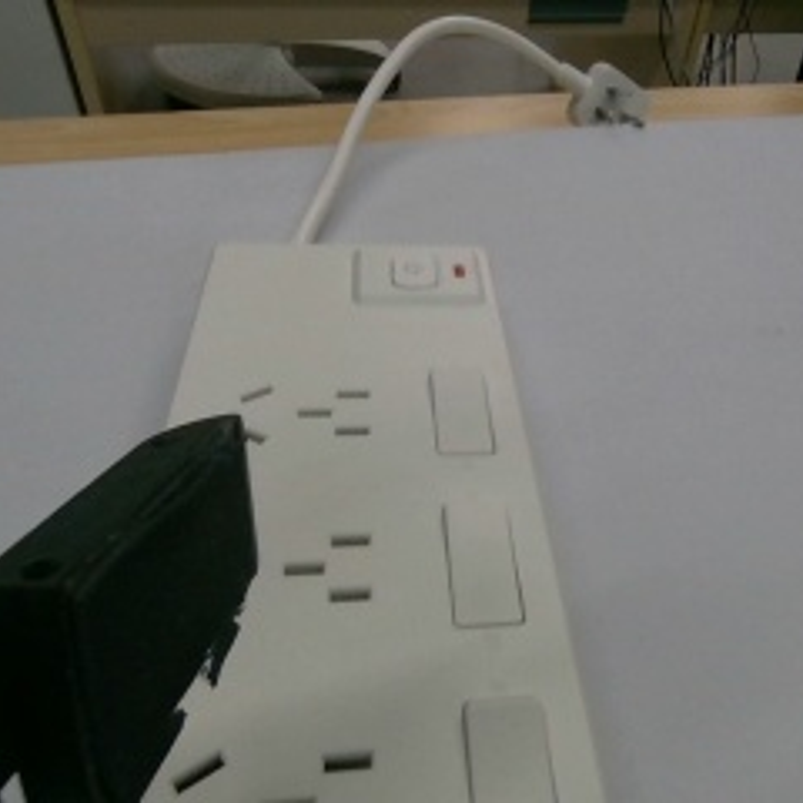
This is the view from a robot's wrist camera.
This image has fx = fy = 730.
Which direction should the power strip be pushed, away from the camera or toward the camera, so it ends up the same distance from the lens as the plug?
Away from the camera.
If you slide a sheet of paper up over the printed photo from its bottom edge, which of the power strip or the plug gets hidden first?
The power strip.
If I poke the plug on its right side, will it slide toward the centre of the photo?
Yes.
Would the plug have a bigger row number than the power strip in an image array where row 0 is the top?
No.
In the camera's view, which way would the plug need to slide to line up with the power strip: left or right?
Left.
